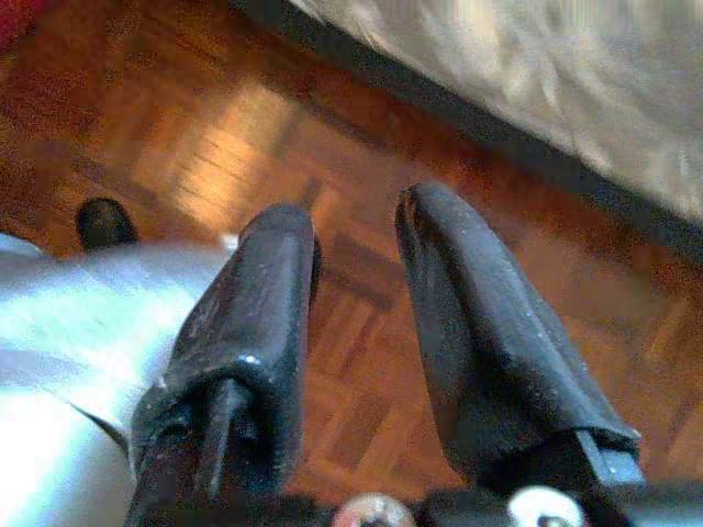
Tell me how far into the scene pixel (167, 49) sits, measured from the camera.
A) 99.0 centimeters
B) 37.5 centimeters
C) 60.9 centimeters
C
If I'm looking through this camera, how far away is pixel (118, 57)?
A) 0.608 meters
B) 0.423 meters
A
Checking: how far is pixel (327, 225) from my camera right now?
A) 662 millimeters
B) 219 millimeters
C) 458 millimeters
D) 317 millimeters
A
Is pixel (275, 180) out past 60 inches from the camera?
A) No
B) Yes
A
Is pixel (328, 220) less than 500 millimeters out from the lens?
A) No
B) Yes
A
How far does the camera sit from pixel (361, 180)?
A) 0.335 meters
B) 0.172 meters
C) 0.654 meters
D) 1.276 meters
C
